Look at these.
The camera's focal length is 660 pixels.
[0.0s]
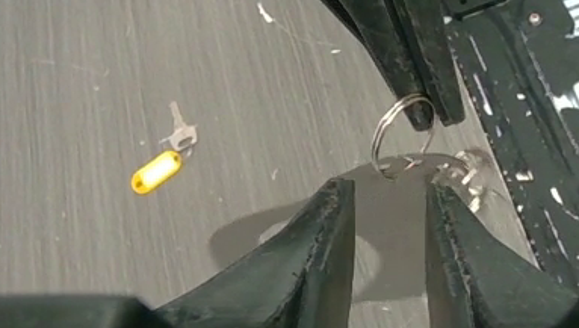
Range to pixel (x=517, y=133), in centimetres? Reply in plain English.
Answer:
It's roughly 49.7 cm from the lens.
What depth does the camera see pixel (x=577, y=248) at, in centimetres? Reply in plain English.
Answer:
Roughly 45.0 cm from the viewpoint.
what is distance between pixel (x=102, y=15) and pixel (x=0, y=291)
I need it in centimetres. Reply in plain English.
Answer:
It comes to 28.2 cm.
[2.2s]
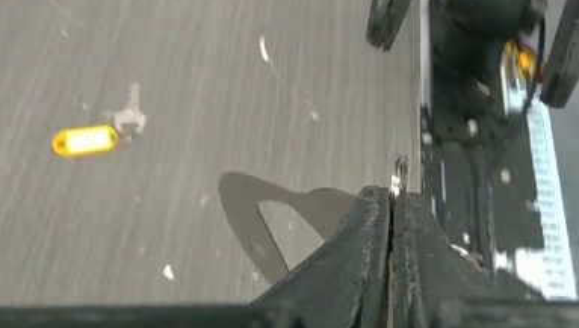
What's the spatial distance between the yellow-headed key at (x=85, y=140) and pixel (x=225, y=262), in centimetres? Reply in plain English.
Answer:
Approximately 15.6 cm.
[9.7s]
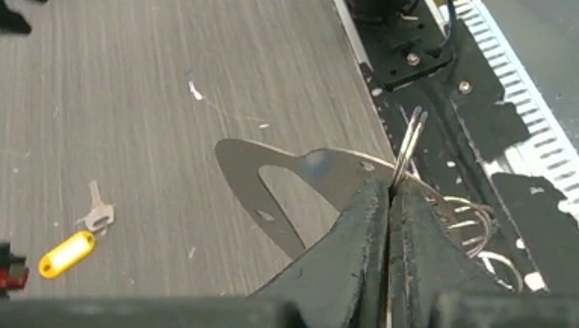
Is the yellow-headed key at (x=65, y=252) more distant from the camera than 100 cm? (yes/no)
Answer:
no
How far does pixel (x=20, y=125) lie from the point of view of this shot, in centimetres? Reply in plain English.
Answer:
It's roughly 68.5 cm from the lens.
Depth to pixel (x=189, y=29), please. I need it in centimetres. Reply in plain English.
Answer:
68.6 cm, roughly.
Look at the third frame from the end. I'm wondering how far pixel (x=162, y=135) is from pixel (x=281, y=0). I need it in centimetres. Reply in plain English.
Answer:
They're about 16.9 cm apart.
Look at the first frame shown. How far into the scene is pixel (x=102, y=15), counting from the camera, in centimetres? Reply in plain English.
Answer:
That's 70.6 cm.
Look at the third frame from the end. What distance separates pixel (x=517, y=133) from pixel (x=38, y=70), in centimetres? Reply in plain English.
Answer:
Best guess: 48.4 cm.
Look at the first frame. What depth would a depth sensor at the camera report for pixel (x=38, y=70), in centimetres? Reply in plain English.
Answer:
Maybe 70.5 cm.
